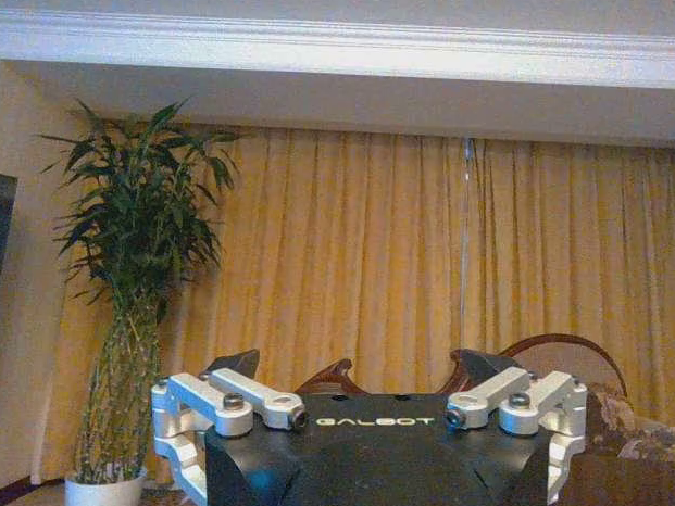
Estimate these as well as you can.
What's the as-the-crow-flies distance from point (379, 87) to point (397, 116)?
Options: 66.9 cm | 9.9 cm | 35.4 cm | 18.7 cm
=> 35.4 cm
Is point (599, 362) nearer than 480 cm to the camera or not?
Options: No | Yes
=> Yes
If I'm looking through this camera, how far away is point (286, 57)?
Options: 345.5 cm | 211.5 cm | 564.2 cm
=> 211.5 cm
